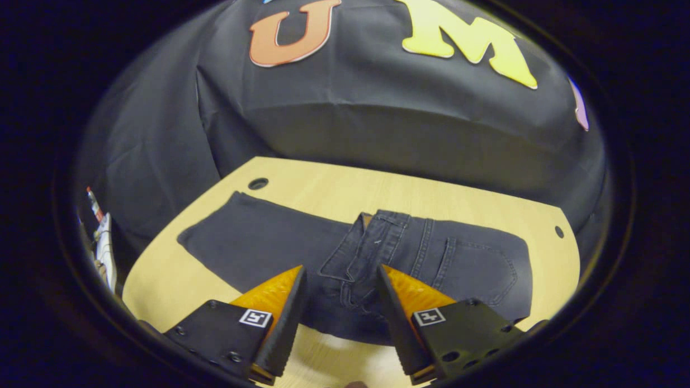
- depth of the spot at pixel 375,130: 39 centimeters.
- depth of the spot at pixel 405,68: 26 centimeters.
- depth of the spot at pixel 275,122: 46 centimeters.
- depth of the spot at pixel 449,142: 34 centimeters.
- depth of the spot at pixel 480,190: 37 centimeters.
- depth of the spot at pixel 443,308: 6 centimeters.
